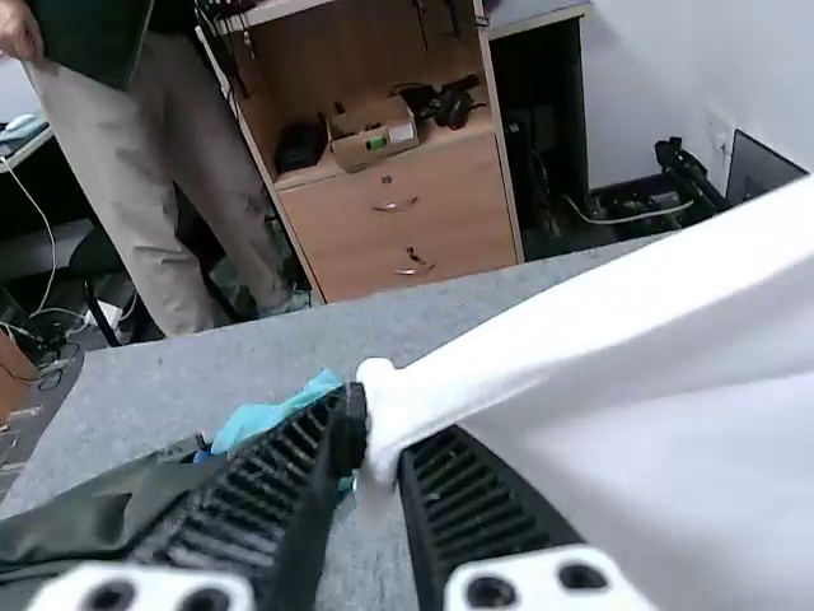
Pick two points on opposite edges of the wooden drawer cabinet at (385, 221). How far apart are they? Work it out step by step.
Actual span ≈ 47.0 cm
Edge pixels: (300, 239), (503, 197)
Span in pixels = √((503 - 300)² + (239 - 197)²) = 207 px
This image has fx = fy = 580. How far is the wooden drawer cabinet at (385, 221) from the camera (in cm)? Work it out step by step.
Distance from the camera = focal length × actual span / span in pixels = 580 × 47.0 / 207 = 131.7 cm
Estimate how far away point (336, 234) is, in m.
1.327
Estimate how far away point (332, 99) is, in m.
1.361
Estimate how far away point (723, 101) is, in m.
1.192
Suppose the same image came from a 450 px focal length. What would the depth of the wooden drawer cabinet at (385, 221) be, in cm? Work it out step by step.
Distance from the camera = focal length × actual span / span in pixels = 450 × 47.0 / 207 = 102.2 cm
